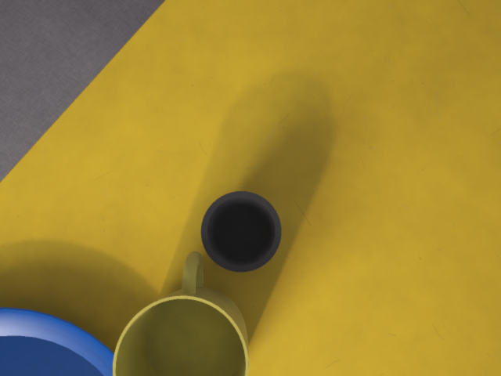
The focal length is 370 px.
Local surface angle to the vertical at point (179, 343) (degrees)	90
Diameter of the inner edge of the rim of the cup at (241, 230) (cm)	5.3
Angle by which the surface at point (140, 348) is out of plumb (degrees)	2
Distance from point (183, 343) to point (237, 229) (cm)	10.7
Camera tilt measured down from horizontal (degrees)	81
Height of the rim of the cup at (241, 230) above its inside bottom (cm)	4.6
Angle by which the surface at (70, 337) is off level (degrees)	34
